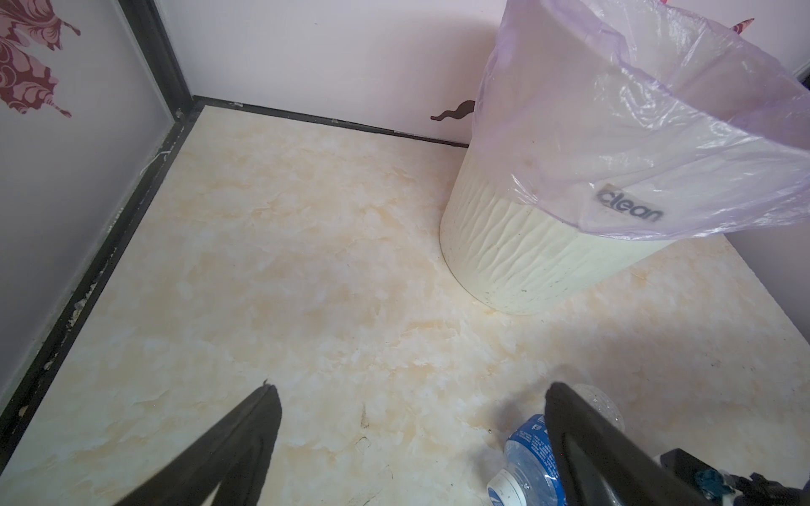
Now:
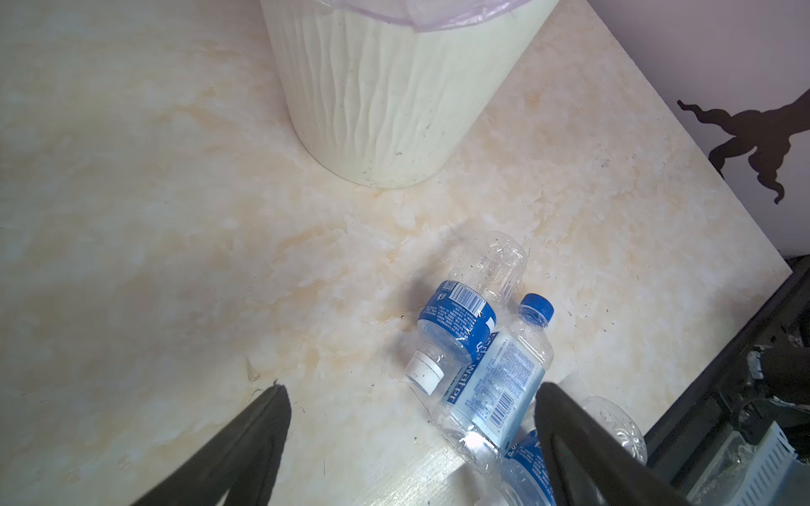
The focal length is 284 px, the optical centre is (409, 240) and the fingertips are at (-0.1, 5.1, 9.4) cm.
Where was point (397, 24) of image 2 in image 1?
[567, 224]
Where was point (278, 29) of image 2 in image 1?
[474, 193]
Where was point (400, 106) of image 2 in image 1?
[544, 264]
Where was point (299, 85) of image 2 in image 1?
[470, 225]
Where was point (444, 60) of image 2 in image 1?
[591, 249]
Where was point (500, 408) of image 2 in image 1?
out of view
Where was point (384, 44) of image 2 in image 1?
[552, 230]
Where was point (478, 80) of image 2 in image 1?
[611, 266]
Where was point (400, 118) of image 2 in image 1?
[539, 270]
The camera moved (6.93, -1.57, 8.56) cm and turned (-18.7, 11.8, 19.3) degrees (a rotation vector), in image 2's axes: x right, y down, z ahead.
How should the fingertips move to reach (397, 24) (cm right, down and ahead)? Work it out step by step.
Match in image 1: (567, 224)
Lens distortion: small
With the camera's turn undone = (567, 224) rotated by (18.7, -11.8, -19.3) degrees = (480, 89)
Disparity in x = 480 − 397 = 83 px
Pixels from centre = 480 − 409 = 71 px
Depth = (focal length × move right − pixels from centre × move ahead) / disparity = (284 × 6.93 − 71 × 8.56) / 83 = (1968.12 − 607.76) / 83 = 1360.36 / 83 = 16.4 cm
Right of the camera ≈ -0.7 cm
Down from the camera ≈ -11.7 cm
From the fingertips = (right, down, depth) − fingertips = (-0.7, -11.7, 16.4) − (-0.1, 5.1, 9.4) = (-0.6, -16.8, 7.0) cm
Between the fingers? no
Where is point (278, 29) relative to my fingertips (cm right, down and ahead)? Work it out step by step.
Match in image 1: (474, 193)
Lens distortion: small
With the camera's turn undone = (474, 193) rotated by (18.7, -11.8, -19.3) degrees = (382, 80)
Disparity in x = 382 − 278 = 104 px
Pixels from centre = 382 − 409 = -27 px
Depth = (focal length × move right − pixels from centre × move ahead) / disparity = (284 × 6.93 − (-27) × 8.56) / 104 = (1968.12 − (-231.12)) / 104 = 2199.24 / 104 = 21.1 cm
Right of the camera ≈ -9.9 cm
Down from the camera ≈ -14.7 cm
From the fingertips = (right, down, depth) − fingertips = (-9.9, -14.7, 21.1) − (-0.1, 5.1, 9.4) = (-9.8, -19.8, 11.7) cm
Between the fingers? no
